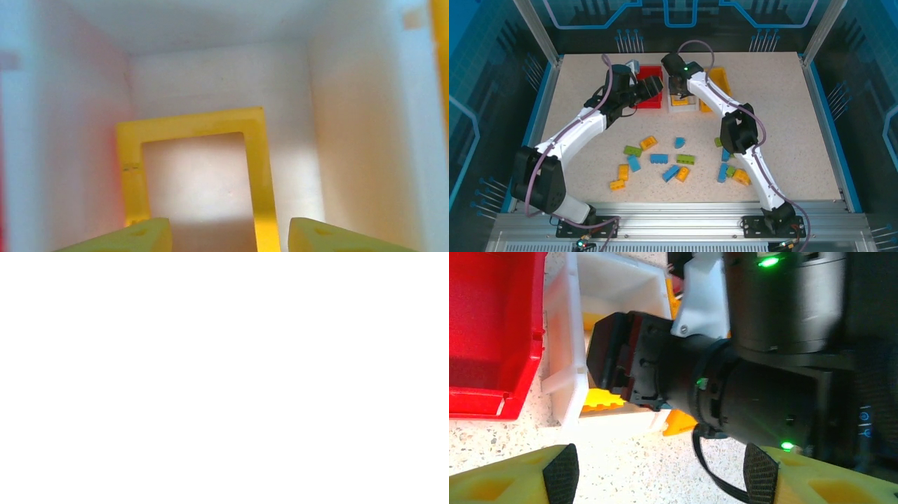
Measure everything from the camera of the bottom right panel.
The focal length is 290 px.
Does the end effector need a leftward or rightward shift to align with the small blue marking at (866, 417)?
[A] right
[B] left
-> A
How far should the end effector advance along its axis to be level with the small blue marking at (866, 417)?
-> 0.7 in
